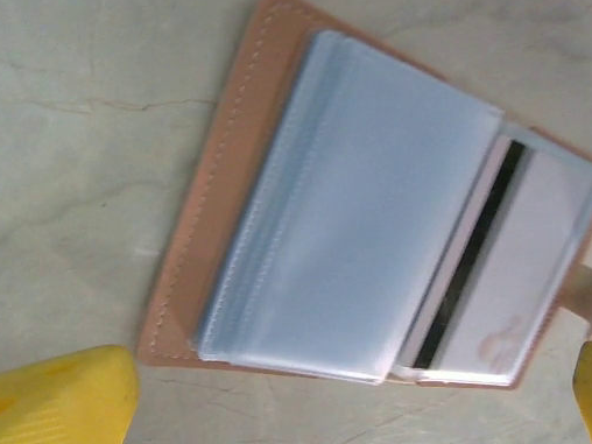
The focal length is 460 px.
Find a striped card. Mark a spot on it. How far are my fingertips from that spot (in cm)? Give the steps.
Where the fingertips would meet: at (353, 367), depth ~ 9.3 cm
Striped card: at (473, 252), depth ~ 15.5 cm
Ahead = object depth - fingertip depth = 15.5 - 9.3 = 6.2 cm
Right of the fingertips ~ 4.1 cm
Down from the fingertips ~ -1.5 cm
Straight-line distance = sqrt(ahead**2 + right**2 + down**2) = sqrt(6.2**2 + 4.1**2 + (-1.5)**2) = 7.6 cm
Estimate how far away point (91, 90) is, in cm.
10.4
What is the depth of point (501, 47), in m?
0.148
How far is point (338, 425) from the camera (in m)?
0.169
